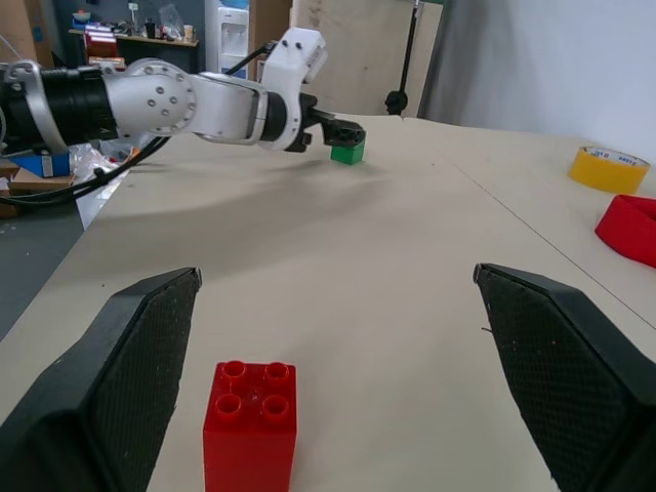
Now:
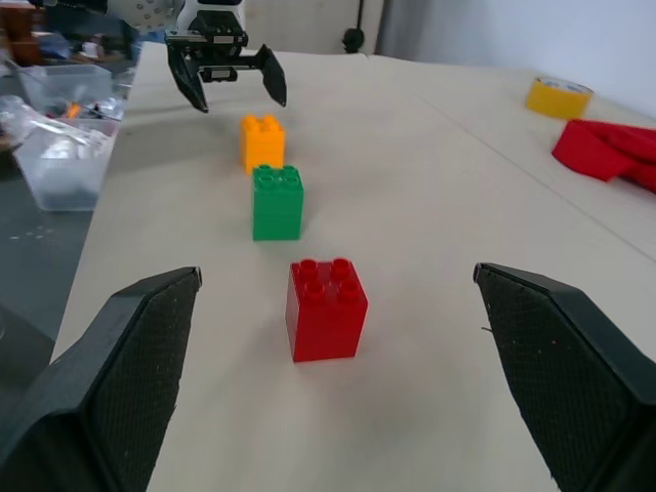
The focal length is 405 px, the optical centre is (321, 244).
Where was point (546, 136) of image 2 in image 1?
[590, 212]
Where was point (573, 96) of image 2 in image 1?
[625, 169]
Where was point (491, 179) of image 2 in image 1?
[515, 258]
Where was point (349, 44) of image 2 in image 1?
[391, 106]
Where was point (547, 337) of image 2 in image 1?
on the gripper
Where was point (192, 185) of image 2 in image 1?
[176, 244]
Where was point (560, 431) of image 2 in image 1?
on the gripper
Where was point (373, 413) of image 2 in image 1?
out of view
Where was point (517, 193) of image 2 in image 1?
hidden
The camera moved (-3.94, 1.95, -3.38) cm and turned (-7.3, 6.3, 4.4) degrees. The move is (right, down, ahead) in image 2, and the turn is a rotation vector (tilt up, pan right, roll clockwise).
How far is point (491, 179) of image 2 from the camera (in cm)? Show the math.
Match in image 1: (515, 258)
Lens distortion: small
With the camera's turn undone = (515, 258) rotated by (7.3, -6.3, -4.4) degrees = (462, 194)
Disparity in x = 462 - 491 = -29 px
Pixels from centre = 462 - 321 = 141 px
Depth = (focal length * move right - pixels from centre * move ahead) / disparity = (405 * (-3.94) - 141 * (-3.38)) / (-29) = (-1595.7 - (-476.58)) / (-29) = -1119.12 / (-29) = 38.6 cm
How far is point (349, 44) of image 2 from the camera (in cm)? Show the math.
Match in image 1: (391, 106)
Lens distortion: small
With the camera's turn undone = (391, 106) rotated by (7.3, -6.3, -4.4) degrees = (335, 44)
Disparity in x = 335 - 349 = -14 px
Pixels from centre = 335 - 321 = 14 px
Depth = (focal length * move right - pixels from centre * move ahead) / disparity = (405 * (-3.94) - 14 * (-3.38)) / (-14) = (-1595.7 - (-47.32)) / (-14) = -1548.38 / (-14) = 110.6 cm
